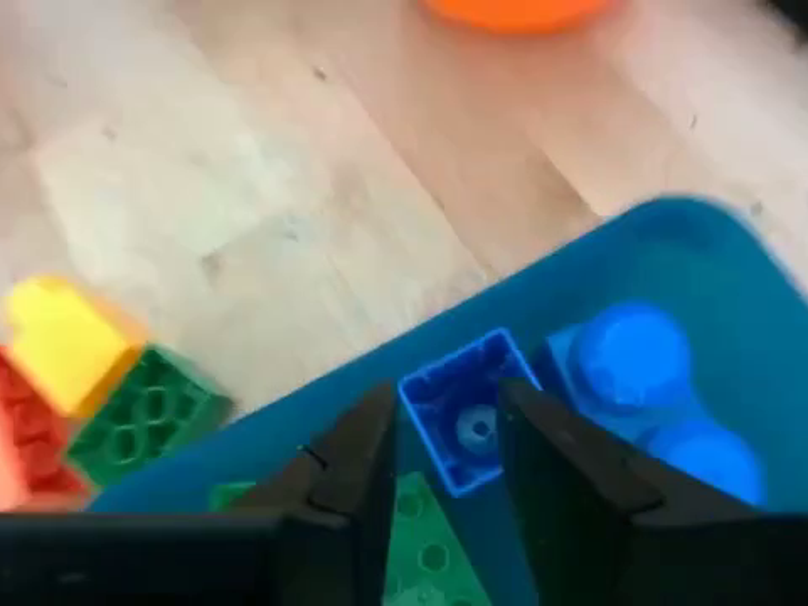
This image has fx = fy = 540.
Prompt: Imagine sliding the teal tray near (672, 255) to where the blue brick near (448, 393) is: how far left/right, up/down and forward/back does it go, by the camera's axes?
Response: 6.1 cm left, 3.7 cm down and 0.4 cm back

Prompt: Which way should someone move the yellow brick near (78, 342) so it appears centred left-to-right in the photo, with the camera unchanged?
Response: right

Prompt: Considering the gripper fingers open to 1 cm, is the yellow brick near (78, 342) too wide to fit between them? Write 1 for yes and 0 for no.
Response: 1

